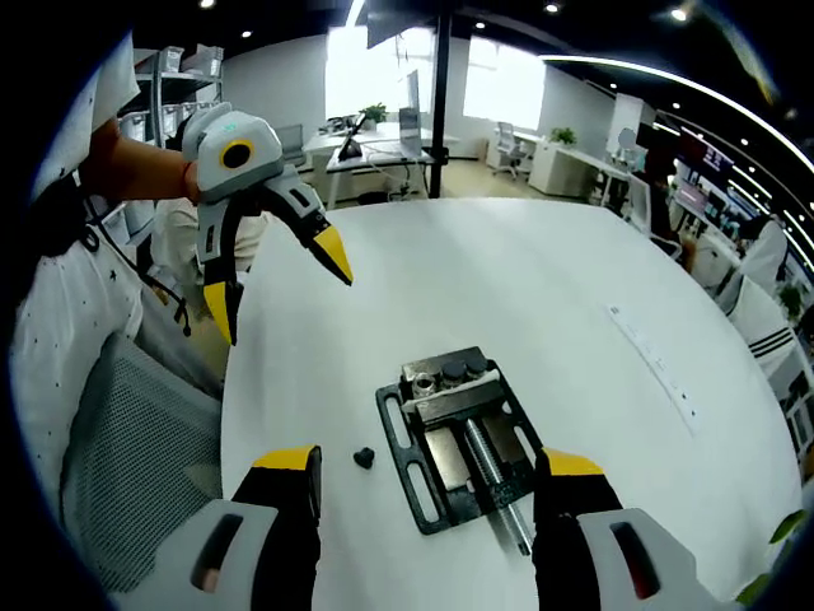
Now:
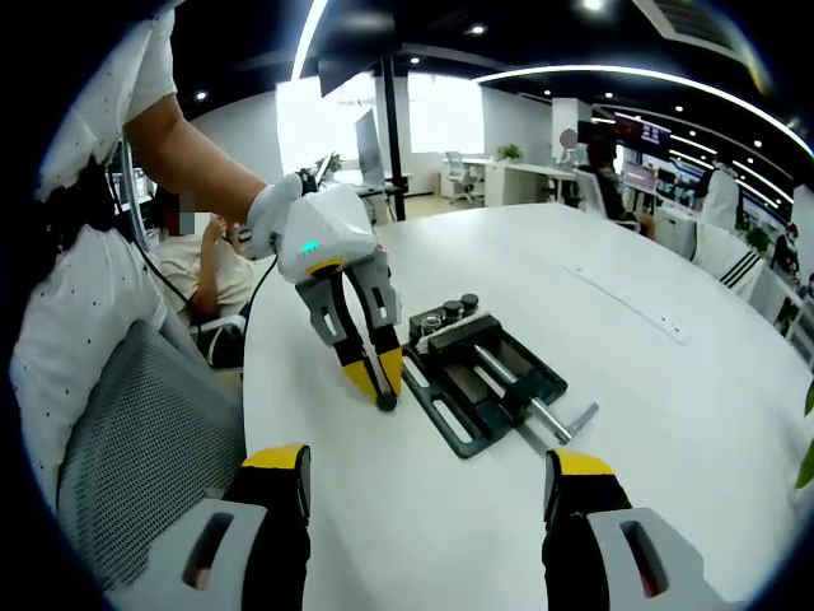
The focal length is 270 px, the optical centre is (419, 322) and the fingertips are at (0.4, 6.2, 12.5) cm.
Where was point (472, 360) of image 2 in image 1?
[461, 433]
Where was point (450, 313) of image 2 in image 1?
[449, 378]
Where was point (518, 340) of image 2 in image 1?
[521, 407]
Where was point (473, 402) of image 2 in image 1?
[447, 489]
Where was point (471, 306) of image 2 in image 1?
[475, 372]
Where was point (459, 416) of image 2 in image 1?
[432, 491]
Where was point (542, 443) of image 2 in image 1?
[509, 538]
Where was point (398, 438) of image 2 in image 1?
[367, 497]
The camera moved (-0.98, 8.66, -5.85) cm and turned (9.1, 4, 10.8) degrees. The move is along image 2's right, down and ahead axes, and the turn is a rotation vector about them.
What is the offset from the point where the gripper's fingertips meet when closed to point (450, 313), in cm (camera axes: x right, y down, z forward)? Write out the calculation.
Same point in image 1: (449, 378)
Lens distortion: small
Corrected for the turn = (449, 378) rotated by (-9.1, -4, -10.8) degrees = (445, 419)
Shift in y = 419 - 313 = 106 px
Pixels from centre = 419 - 322 = 97 px
Depth = (focal length * move down - pixels from centre * move ahead) / shift = (270 * 8.66 - 97 * (-5.85)) / 106 = (2338.2 - (-567.45)) / 106 = 2905.65 / 106 = 27.4 cm
Right of the camera = (x - centre x) * depth / focal length = (450 - 419) * 27.4 / 270 = 3.1 cm
Down from the camera = (y - centre y) * depth / focal length = (313 - 322) * 27.4 / 270 = -0.9 cm
Offset = (right, down, depth) - fingertips = (3.1, -0.9, 27.4) - (0.4, 6.2, 12.5) = (2.7, -7.1, 14.9) cm
If I closed now, would that point be between the fingertips? no
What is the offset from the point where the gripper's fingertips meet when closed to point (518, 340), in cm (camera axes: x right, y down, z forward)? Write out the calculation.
Same point in image 1: (521, 407)
Lens distortion: small
Corrected for the turn = (521, 407) rotated by (-9.1, -4, -10.8) degrees = (524, 434)
Shift in y = 434 - 340 = 94 px
Pixels from centre = 434 - 322 = 112 px
Depth = (focal length * move down - pixels from centre * move ahead) / shift = (270 * 8.66 - 112 * (-5.85)) / 94 = (2338.2 - (-655.2)) / 94 = 2993.4 / 94 = 31.8 cm
Right of the camera ≈ 12.2 cm
Down from the camera ≈ 2.2 cm
Offset = (right, down, depth) - fingertips = (12.2, 2.2, 31.8) - (0.4, 6.2, 12.5) = (11.8, -4.0, 19.3) cm
If I closed now, would that point be between the fingertips? no
